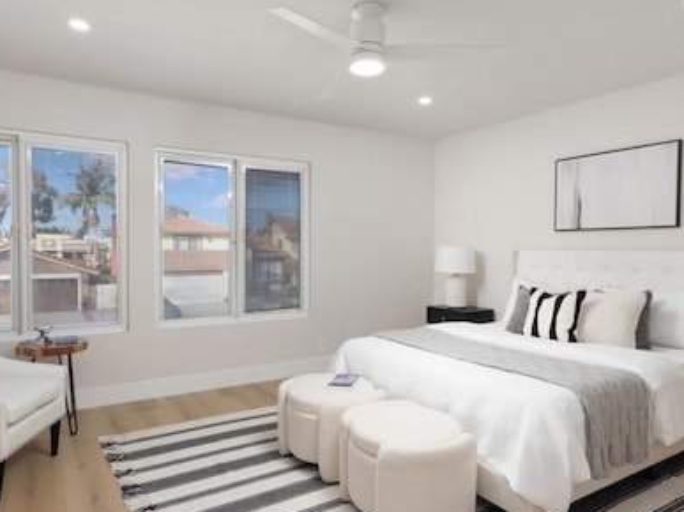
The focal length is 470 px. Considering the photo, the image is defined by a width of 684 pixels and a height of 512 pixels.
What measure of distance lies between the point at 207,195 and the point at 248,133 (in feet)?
2.23

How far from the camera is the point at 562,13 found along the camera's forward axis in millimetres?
2554

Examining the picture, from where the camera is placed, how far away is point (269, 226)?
4541 mm

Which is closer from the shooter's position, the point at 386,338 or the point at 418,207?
the point at 386,338

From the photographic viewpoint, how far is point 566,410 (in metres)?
2.05

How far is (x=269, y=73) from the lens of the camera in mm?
3340

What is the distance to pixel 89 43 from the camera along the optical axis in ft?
9.28

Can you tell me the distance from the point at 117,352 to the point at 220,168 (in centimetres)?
182

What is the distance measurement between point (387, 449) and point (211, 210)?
2957 millimetres

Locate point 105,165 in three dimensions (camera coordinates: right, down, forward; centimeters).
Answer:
(-194, -74, 373)

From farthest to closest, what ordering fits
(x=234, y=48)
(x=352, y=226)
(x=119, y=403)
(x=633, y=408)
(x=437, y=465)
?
(x=352, y=226) > (x=119, y=403) > (x=234, y=48) > (x=633, y=408) > (x=437, y=465)

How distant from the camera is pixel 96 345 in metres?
3.60

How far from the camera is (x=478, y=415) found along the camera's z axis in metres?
2.23

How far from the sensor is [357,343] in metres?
3.23

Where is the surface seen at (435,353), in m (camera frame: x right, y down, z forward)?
(0.56, 0.60, 2.85)

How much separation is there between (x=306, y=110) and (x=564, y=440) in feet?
10.9

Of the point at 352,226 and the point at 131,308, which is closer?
the point at 131,308

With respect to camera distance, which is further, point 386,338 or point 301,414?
point 386,338

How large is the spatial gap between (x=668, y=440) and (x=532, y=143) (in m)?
2.80

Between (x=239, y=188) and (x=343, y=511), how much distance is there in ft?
9.67

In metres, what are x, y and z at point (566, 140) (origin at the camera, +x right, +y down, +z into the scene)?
(1.94, -1.00, 4.15)

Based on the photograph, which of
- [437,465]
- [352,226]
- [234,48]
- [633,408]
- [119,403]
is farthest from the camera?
[352,226]

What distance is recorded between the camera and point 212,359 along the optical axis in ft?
13.5
